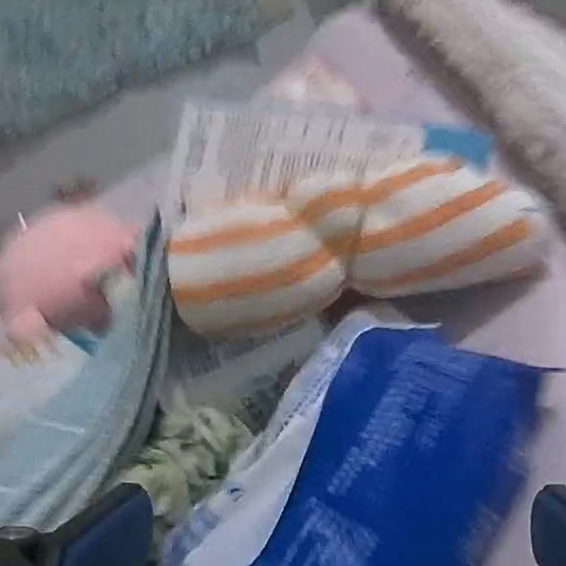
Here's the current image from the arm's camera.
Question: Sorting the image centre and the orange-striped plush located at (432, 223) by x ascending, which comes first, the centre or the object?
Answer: the centre

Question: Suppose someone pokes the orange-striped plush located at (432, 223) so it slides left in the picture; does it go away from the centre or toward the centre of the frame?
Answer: toward the centre

